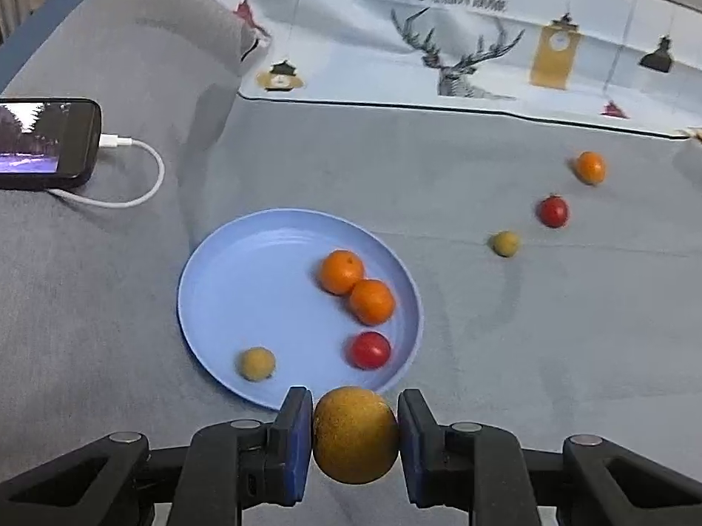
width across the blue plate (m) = 0.198
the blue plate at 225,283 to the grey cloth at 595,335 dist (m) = 0.347
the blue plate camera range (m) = 0.447
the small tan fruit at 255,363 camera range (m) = 0.396
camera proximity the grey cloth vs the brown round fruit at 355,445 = brown round fruit
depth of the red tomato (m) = 0.421
